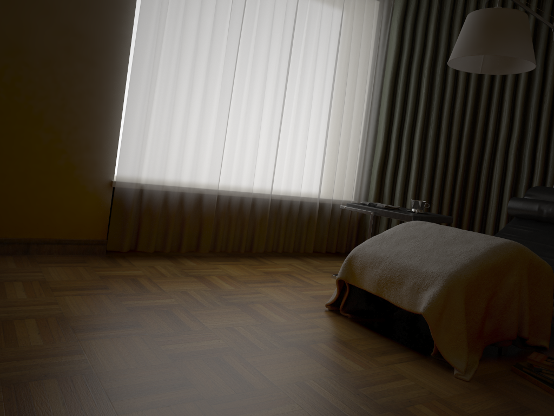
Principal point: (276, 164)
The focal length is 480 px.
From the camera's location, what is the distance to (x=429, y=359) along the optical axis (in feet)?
6.52

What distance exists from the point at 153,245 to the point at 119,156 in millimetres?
615

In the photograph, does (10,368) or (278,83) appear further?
(278,83)

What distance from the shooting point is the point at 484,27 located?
2496 millimetres

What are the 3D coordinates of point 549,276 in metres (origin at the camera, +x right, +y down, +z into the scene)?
(1.33, 0.54, 2.32)

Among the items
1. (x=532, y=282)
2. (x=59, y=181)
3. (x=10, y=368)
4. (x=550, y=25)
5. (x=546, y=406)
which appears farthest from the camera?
(x=550, y=25)

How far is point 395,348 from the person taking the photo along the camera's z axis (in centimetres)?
206

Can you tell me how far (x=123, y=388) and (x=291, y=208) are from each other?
7.91 feet

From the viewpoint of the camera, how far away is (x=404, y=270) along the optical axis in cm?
211

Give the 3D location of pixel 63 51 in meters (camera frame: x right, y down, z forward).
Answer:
(-1.27, -0.67, 2.84)

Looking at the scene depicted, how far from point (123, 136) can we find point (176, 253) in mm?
927

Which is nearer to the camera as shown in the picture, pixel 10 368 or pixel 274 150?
pixel 10 368

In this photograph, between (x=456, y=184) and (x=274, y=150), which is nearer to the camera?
(x=274, y=150)

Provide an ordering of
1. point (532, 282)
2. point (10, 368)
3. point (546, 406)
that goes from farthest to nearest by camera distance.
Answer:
point (532, 282), point (546, 406), point (10, 368)

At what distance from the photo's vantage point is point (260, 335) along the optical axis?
202cm

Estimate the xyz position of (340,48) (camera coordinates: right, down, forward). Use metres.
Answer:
(0.51, -0.95, 3.90)

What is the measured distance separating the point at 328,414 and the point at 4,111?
2360mm

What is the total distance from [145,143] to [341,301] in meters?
1.57

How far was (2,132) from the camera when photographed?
8.86ft

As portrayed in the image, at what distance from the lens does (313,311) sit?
2.43m

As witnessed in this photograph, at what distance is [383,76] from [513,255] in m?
2.36

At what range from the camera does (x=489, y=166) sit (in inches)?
156

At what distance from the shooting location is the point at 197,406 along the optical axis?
139cm
